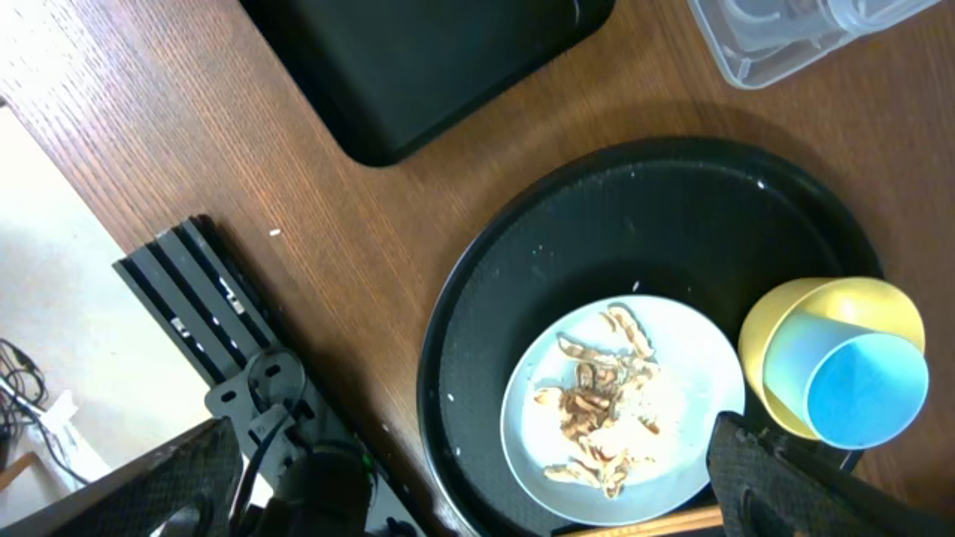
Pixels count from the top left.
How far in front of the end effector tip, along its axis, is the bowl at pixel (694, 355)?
23.4 centimeters
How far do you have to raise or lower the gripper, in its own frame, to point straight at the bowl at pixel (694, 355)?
down 15.0 centimeters
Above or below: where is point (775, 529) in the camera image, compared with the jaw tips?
below
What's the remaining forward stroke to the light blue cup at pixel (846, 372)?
19.7 centimeters
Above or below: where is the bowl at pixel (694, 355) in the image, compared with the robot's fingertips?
above
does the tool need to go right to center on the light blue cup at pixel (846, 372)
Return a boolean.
true
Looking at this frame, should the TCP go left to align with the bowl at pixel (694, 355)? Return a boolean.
false
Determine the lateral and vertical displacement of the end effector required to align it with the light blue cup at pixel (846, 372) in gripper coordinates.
right 25.5 centimeters / down 13.7 centimeters
